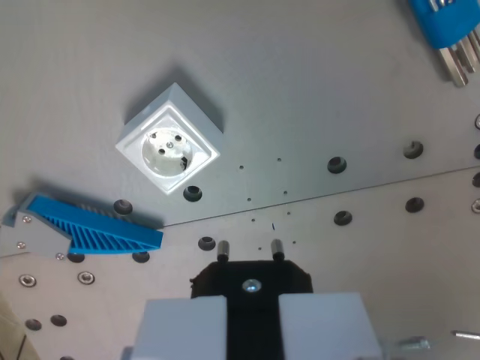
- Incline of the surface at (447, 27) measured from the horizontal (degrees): 11 deg
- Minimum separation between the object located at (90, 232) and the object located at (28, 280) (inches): 4 inches
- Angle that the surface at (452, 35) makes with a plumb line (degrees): 82 deg
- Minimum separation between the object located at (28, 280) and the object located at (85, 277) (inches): 2 inches
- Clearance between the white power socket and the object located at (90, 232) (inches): 3 inches
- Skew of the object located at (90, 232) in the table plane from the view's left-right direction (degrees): 21 deg
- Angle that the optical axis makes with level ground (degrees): 61 deg
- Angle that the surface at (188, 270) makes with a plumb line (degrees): 90 deg
